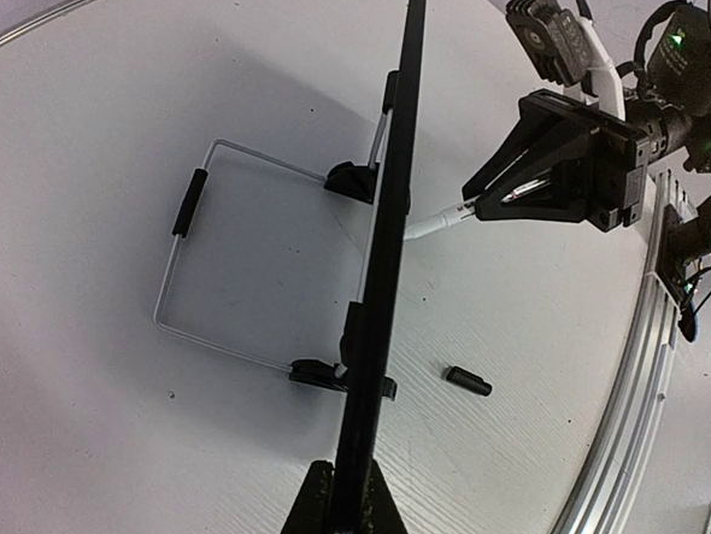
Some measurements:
So how far is the spot at 421,97 from the spot at 597,463? (in mm) No need to be exact.
Answer: ~436 millimetres
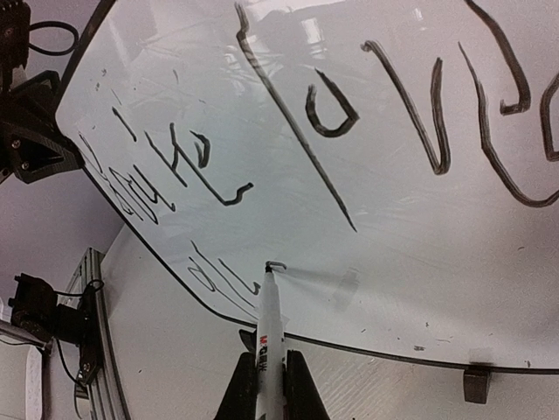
So how far is the spot at 93,149 from the spot at 136,253? (in mm) No need to be exact.
Answer: ~352 millimetres
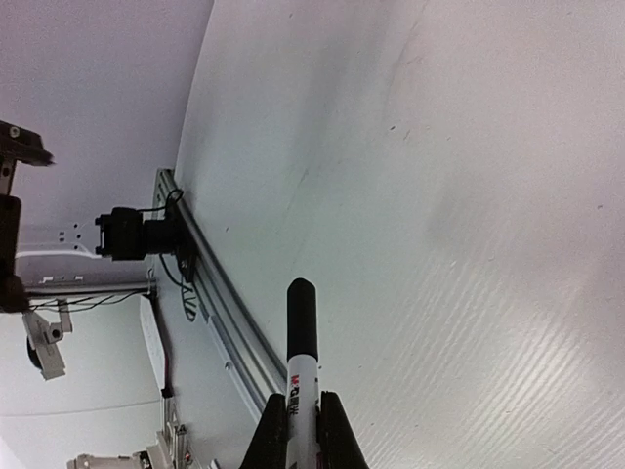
So how far is the spot at 228,421 from the spot at 324,436? (in mm) No need to be exact.
Answer: ~460 millimetres
